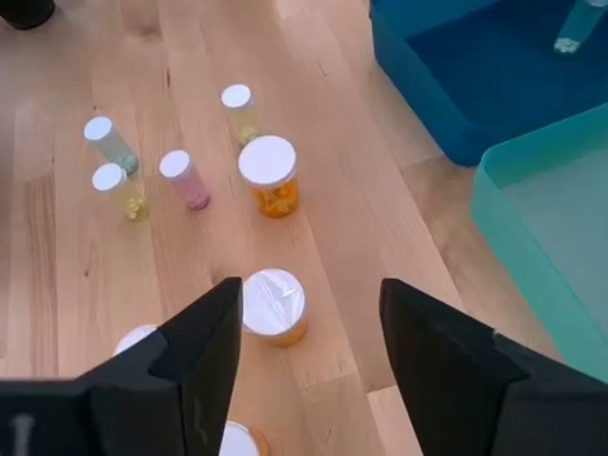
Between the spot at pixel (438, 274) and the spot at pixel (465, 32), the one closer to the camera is the spot at pixel (438, 274).
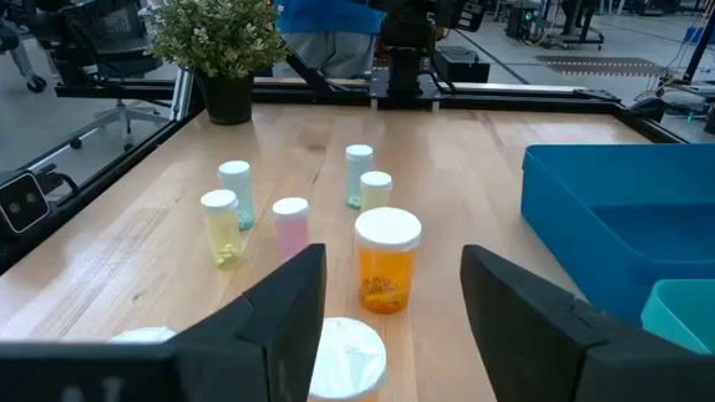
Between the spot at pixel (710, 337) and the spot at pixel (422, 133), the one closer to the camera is the spot at pixel (710, 337).
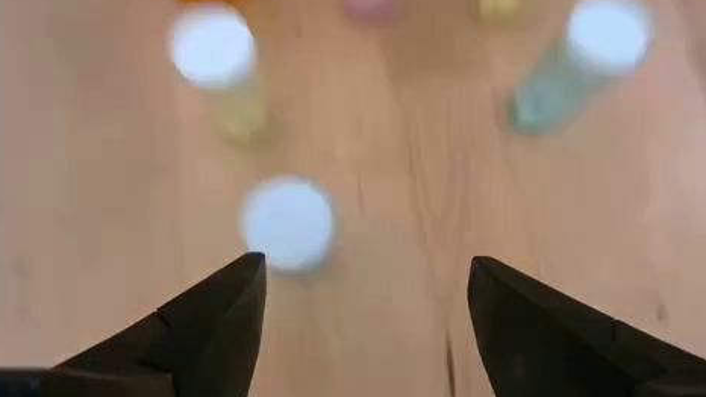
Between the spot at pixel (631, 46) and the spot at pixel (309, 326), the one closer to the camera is the spot at pixel (631, 46).
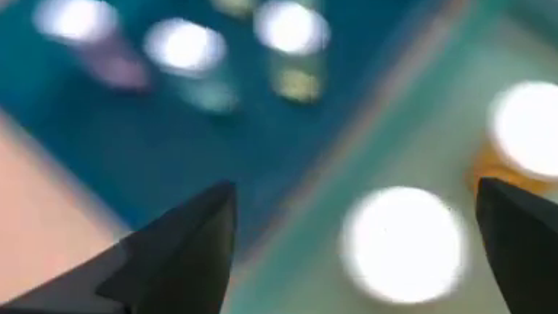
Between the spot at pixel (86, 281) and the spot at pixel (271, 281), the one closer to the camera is the spot at pixel (86, 281).
